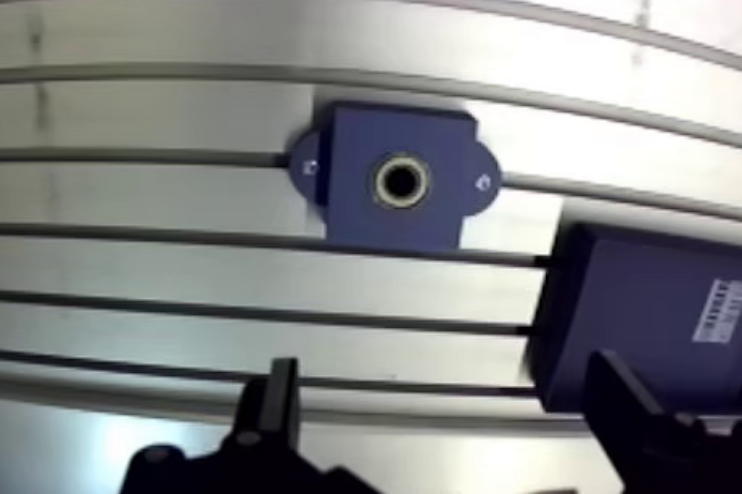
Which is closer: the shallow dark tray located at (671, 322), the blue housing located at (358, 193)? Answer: the blue housing
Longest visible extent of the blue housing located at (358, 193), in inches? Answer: 4.7in
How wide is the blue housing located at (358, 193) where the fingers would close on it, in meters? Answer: 0.077m
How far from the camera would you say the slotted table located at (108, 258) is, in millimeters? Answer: 370mm
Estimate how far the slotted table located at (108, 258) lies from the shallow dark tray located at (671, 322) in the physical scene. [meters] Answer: 0.379m
